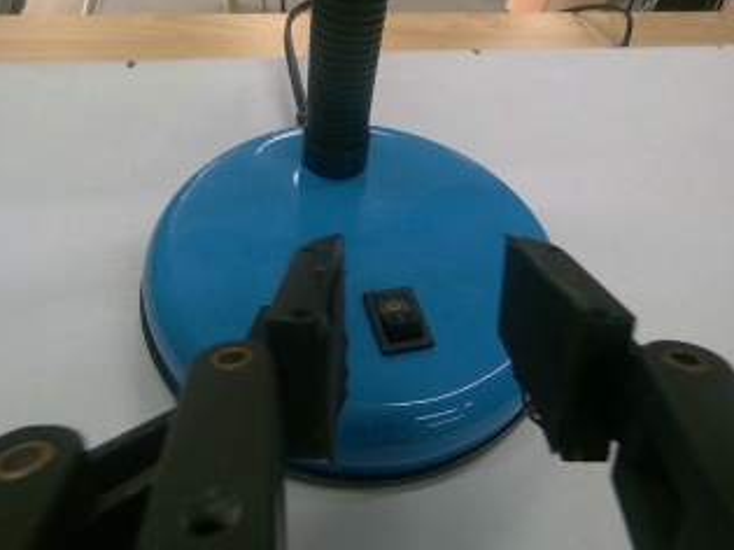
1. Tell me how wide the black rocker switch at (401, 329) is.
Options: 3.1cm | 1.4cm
1.4cm
